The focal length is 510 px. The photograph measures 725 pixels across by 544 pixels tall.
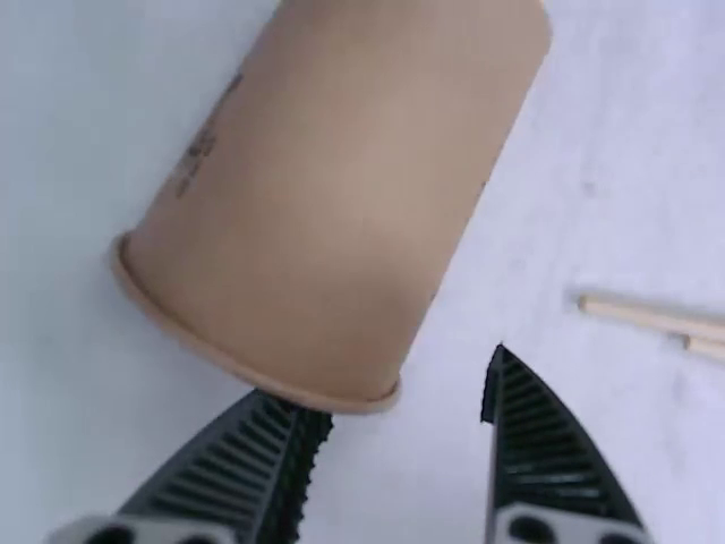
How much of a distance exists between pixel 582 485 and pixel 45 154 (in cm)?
15.9

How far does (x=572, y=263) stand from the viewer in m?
0.14

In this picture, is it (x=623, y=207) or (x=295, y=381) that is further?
(x=623, y=207)

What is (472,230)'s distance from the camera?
0.467 feet

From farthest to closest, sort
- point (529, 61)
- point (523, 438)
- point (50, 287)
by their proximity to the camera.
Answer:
1. point (50, 287)
2. point (529, 61)
3. point (523, 438)

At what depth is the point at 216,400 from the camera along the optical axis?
16.6cm

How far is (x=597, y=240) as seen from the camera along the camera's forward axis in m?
0.14

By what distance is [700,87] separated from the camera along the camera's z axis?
0.13m

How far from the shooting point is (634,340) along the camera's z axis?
14.5 cm

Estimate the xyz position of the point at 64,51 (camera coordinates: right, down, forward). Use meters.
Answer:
(-0.079, -0.059, 0.142)

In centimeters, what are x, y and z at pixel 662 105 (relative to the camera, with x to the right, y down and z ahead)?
(7.8, -4.0, 13.0)

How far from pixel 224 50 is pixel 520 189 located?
8.7 cm

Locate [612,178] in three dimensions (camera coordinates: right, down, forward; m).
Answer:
(0.069, -0.023, 0.136)

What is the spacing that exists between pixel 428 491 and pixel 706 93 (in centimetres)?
13.6

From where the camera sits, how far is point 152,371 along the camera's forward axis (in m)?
0.17

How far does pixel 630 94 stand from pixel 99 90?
0.464 feet

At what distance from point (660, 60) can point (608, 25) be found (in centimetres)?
1.6

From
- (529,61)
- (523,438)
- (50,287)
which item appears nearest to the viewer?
(523,438)

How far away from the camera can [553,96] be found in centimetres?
13.2

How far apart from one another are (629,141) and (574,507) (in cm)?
9.5

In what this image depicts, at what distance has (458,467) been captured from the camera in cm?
16.1

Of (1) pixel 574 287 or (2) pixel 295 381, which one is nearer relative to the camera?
(2) pixel 295 381

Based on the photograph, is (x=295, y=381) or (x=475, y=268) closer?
(x=295, y=381)
